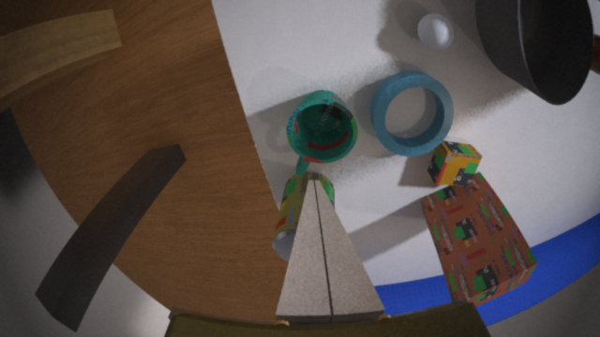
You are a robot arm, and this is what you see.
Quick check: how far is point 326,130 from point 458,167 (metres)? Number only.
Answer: 0.19
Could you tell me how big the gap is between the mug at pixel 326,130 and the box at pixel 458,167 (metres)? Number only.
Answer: 0.13
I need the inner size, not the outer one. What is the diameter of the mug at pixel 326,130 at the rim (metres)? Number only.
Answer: 0.06
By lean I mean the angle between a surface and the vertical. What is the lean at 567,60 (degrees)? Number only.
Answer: 4
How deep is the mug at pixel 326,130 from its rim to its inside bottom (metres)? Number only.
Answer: 0.06
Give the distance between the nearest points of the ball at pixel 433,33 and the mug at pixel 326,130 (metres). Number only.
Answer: 0.11
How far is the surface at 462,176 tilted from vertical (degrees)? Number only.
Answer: 90
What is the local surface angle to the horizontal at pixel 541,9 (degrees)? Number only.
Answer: 0
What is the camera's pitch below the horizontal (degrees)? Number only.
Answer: 55
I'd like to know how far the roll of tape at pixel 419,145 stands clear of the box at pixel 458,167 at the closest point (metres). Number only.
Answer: 0.01
